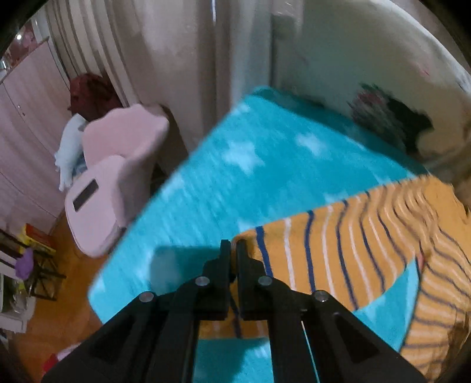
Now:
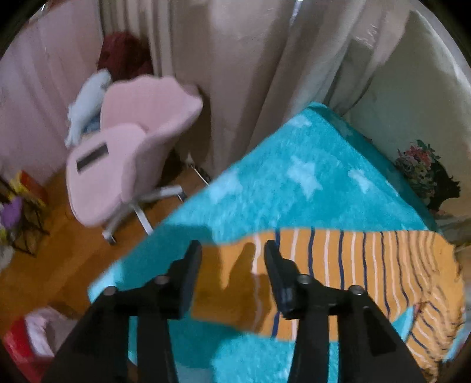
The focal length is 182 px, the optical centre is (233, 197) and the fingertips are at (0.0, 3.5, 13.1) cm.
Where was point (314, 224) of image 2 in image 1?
[259, 198]
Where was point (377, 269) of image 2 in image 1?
[353, 235]
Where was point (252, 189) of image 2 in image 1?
[193, 181]
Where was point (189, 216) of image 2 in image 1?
[149, 216]
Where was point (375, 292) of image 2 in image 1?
[357, 261]
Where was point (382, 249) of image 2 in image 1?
[356, 214]
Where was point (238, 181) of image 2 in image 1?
[181, 177]
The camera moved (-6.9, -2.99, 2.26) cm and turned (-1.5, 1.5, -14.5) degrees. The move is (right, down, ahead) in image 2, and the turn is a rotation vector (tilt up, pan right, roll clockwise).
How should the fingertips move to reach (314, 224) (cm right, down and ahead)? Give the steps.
Match in image 1: (259, 198)
Lens distortion: too large to triangulate
Estimated depth: about 19.0 cm
Right of the camera: about 9.2 cm
Down from the camera: about 3.1 cm
From the fingertips = (right, down, depth) - fingertips = (9.2, 3.1, 19.0) - (0.0, 3.5, 13.1) = (9.2, -0.4, 5.9) cm
Between the fingers? no
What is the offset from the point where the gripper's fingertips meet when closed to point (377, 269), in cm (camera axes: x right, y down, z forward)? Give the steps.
Match in image 1: (353, 235)
Lens distortion: too large to triangulate
Estimated depth: about 16.5 cm
Right of the camera: about 18.6 cm
Down from the camera: about 9.3 cm
From the fingertips = (right, down, depth) - fingertips = (18.6, 9.3, 16.5) - (0.0, 3.5, 13.1) = (18.6, 5.8, 3.4) cm
Between the fingers? no
